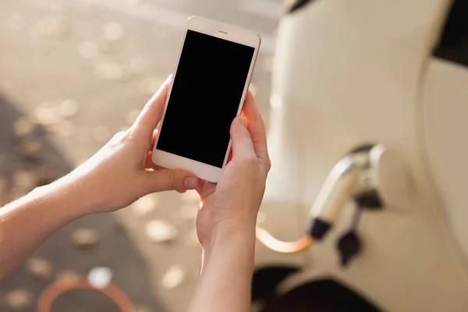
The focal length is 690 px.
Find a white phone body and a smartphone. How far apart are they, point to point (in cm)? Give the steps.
White phone body: at (218, 33), depth ≈ 66.6 cm
Smartphone: at (206, 97), depth ≈ 67.2 cm
Offset across the image ≈ 6.3 cm
Depth offset = 67.2 - 66.6 = 0.6 cm
Straight-line distance = √(offset across the image² + depth offset²) = √(6.3² + 0.6²) = 6.3 cm
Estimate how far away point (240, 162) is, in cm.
62.0
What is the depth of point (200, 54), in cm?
66.8
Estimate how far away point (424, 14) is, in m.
0.63
